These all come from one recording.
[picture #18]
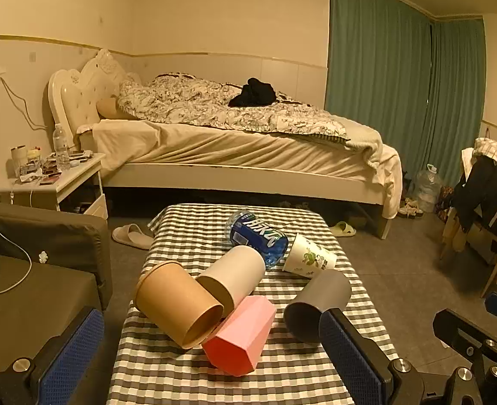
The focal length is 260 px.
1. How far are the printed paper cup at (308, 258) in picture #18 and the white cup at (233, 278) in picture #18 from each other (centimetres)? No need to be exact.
approximately 14 cm
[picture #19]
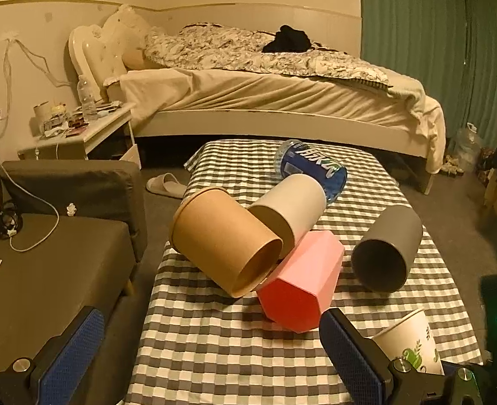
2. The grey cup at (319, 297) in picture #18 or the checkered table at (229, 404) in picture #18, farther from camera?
the grey cup
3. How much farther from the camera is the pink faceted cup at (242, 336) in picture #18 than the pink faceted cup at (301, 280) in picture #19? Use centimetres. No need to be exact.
5 cm
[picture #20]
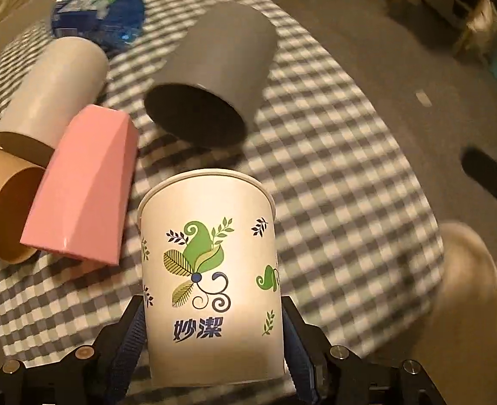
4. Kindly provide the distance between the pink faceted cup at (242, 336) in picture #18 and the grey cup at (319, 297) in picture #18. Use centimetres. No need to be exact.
approximately 12 cm
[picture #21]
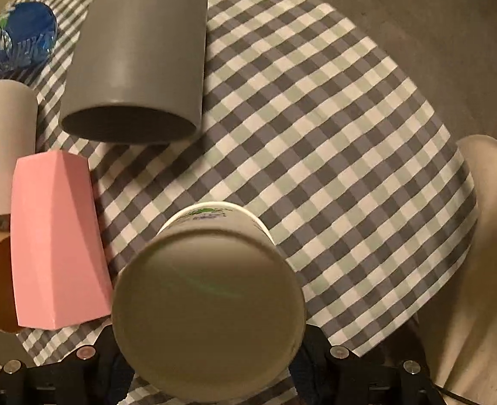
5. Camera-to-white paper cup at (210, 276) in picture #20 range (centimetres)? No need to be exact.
approximately 8 cm
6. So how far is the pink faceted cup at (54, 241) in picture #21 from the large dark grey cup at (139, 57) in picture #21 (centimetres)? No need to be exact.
approximately 10 cm
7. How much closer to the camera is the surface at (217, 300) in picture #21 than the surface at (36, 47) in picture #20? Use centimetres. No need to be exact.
17 cm
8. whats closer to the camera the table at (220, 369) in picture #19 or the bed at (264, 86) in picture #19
the table
